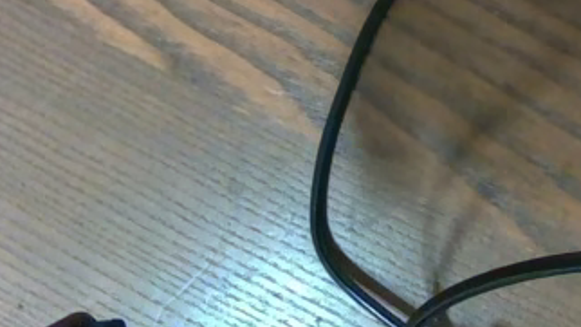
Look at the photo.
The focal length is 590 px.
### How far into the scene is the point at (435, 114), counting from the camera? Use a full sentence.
Relative to the camera, the point at (435, 114) sits at a depth of 7.2 in.

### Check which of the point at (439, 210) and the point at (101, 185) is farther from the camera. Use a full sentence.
Looking at the point at (439, 210) and the point at (101, 185), the one further back is the point at (101, 185).

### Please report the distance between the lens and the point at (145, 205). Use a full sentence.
The distance between the lens and the point at (145, 205) is 8.3 in.

